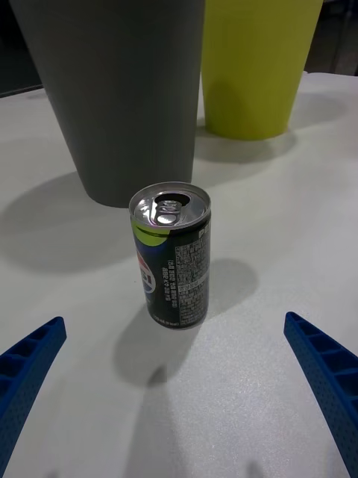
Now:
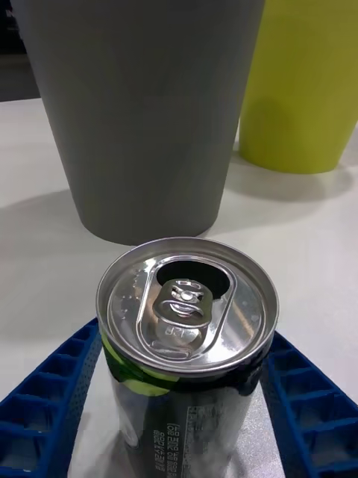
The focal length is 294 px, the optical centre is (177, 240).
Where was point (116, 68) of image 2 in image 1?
[108, 80]
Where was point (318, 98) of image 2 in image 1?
[260, 77]
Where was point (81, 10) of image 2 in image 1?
[82, 45]
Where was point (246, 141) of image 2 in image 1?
[209, 117]
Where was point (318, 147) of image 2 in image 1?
[266, 116]
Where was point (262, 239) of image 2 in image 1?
[225, 191]
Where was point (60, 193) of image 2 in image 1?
[64, 177]
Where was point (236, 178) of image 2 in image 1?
[204, 148]
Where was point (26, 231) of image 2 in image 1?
[47, 206]
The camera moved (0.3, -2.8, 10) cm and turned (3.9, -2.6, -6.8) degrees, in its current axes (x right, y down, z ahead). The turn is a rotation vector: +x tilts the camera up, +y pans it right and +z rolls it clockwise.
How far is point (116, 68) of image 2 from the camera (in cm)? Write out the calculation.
Match in image 1: (108, 80)
Lens distortion: small
Corrected for the turn = (108, 80) rotated by (-3.9, 2.6, 6.8) degrees = (141, 100)
Shift in y = 100 - 68 = 32 px
Pixels from centre = 100 - 240 = -140 px
Depth = (focal length × move down - pixels from centre × move ahead) / shift = (294 × (-2.8) - (-140) × 10) / 32 = (-823.2 - (-1400)) / 32 = 576.8 / 32 = 18.0 cm
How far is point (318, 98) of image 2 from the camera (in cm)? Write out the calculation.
Match in image 1: (260, 77)
Lens distortion: small
Corrected for the turn = (260, 77) rotated by (-3.9, 2.6, 6.8) degrees = (289, 111)
Shift in x = 289 - 318 = -29 px
Pixels from centre = 289 - 177 = 112 px
Depth = (focal length × move right - pixels from centre × move ahead) / shift = (294 × 0.3 - 112 × 10) / (-29) = (88.2 - 1120) / (-29) = -1031.8 / (-29) = 35.6 cm
